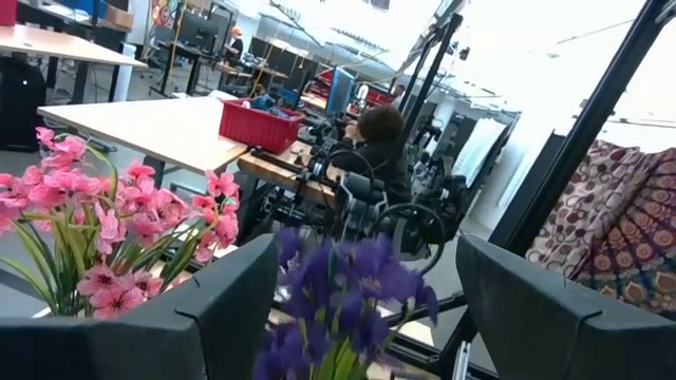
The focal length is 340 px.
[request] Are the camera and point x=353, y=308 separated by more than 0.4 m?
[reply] no
